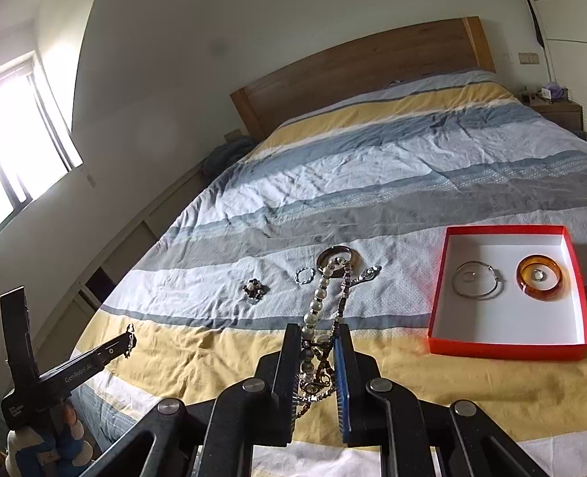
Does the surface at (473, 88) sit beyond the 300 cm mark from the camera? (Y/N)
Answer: N.
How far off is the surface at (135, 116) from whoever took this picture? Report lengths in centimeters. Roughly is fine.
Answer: 157 cm.
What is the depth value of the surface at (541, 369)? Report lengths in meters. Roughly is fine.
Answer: 0.18 m.
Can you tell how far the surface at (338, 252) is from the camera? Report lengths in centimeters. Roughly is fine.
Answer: 52 cm.
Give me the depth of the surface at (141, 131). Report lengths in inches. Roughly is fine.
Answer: 64 in.
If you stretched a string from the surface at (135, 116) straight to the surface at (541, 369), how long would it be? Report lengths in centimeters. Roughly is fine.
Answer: 220 cm.
